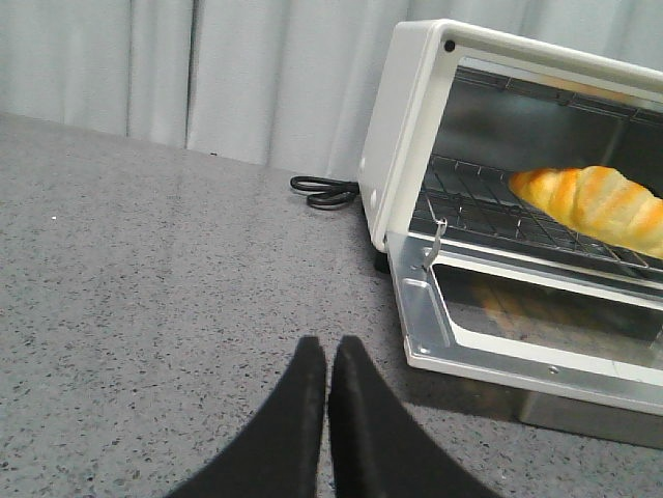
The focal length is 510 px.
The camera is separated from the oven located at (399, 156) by 38.9cm.
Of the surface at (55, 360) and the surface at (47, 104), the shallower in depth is the surface at (55, 360).
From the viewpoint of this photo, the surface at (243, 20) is 60.3cm away.
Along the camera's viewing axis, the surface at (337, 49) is 62.7cm out.
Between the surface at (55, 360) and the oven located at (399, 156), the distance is 26.0cm.
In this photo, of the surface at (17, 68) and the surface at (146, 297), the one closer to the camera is the surface at (146, 297).
